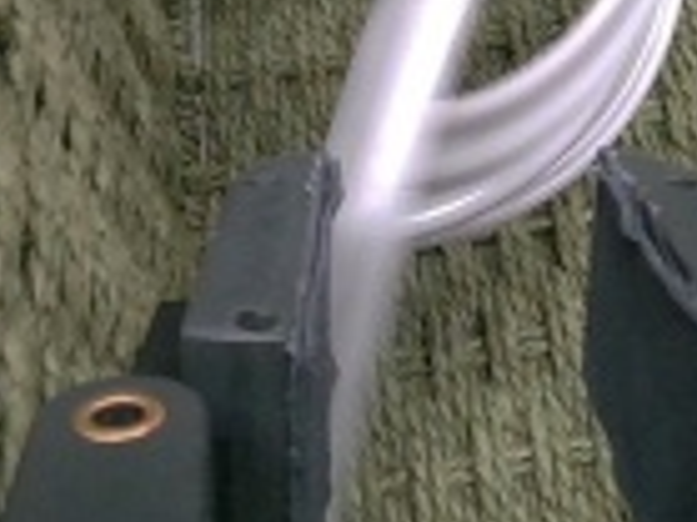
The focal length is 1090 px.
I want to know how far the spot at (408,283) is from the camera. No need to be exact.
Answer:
23 cm
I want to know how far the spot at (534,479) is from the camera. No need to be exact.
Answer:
22 cm
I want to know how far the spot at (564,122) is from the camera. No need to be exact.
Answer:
19 cm
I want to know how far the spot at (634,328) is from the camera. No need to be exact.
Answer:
9 cm
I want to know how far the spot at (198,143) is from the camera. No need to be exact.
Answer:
25 cm
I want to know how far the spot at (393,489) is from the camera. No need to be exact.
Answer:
22 cm
